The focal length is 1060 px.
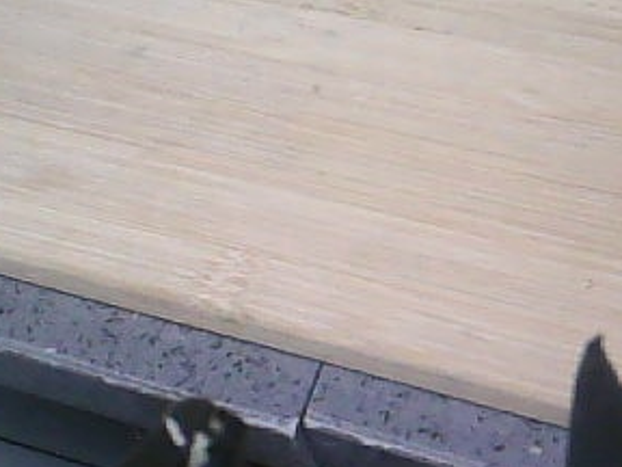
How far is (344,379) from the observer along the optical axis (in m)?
0.29

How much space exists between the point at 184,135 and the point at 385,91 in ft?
0.20

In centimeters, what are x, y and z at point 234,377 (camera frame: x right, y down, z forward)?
(-2.1, 3.9, 29.6)

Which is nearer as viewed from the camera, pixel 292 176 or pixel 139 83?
pixel 292 176

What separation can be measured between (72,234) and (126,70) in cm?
6.0

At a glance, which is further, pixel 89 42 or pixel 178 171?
pixel 89 42

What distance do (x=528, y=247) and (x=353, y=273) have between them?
48mm

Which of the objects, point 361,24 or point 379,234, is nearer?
point 379,234

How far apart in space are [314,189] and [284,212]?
0.037 ft

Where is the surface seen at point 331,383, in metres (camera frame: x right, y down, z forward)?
(0.006, 0.040, 0.289)

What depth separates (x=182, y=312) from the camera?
298mm

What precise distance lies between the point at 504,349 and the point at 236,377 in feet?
0.24

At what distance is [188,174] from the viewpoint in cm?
31.5

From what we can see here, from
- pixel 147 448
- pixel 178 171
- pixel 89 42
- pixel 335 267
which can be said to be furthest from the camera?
pixel 89 42

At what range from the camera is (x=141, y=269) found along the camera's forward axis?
302 millimetres

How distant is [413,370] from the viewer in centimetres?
27.8

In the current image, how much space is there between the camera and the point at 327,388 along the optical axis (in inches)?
11.38

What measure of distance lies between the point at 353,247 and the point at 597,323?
0.07 metres

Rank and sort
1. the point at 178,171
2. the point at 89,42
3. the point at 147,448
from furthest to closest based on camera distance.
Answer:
the point at 89,42
the point at 178,171
the point at 147,448

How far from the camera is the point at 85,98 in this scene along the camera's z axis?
0.34 meters

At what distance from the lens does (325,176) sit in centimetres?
30.8

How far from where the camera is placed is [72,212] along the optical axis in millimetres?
314

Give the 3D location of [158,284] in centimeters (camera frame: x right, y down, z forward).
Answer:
(-4.2, 1.4, 29.9)
